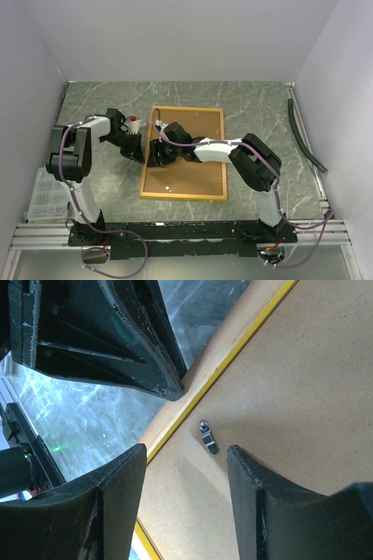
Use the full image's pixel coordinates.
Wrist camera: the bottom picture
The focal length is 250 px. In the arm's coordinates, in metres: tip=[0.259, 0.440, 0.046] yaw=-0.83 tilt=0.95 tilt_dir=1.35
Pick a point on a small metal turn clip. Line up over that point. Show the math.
Small metal turn clip: pixel (208, 437)
Spot straight below the gripper: (206, 444)
Offset right in the picture ≈ 0.002 m
Offset up in the picture ≈ 0.005 m
Picture right, in the arm's axes = (cos(yaw), sin(yaw)) = (cos(-0.83), sin(-0.83)) = (0.675, -0.738)
Picture up, in the arm's axes = (-sin(yaw), cos(yaw)) = (0.738, 0.675)
Move = offset right × picture right + offset up × picture up = 0.002 × (0.675, -0.738) + 0.005 × (0.738, 0.675) = (0.005, 0.002) m
Goal = tip + move = (0.259, 0.440) + (0.005, 0.002) = (0.264, 0.442) m
Distance to move = √(0.005² + 0.002²) = 0.005 m
Lined up before moving (within 0.02 m)? 0.005 < 0.02, so yes
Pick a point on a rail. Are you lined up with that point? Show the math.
Rail: pixel (219, 355)
Spot straight below the gripper: (206, 444)
Offset right in the picture ≈ 0.015 m
Offset up in the picture ≈ 0.054 m
Picture right, in the arm's axes = (cos(yaw), sin(yaw)) = (cos(-0.83), sin(-0.83)) = (0.675, -0.738)
Picture up, in the arm's axes = (-sin(yaw), cos(yaw)) = (0.738, 0.675)
Move = offset right × picture right + offset up × picture up = 0.015 × (0.675, -0.738) + 0.054 × (0.738, 0.675) = (0.050, 0.025) m
Goal = tip + move = (0.259, 0.440) + (0.050, 0.025) = (0.309, 0.465) m
Distance to move = √(0.050² + 0.025²) = 0.056 m
Lined up (within 0.02 m)? 0.056 ≥ 0.02, so no
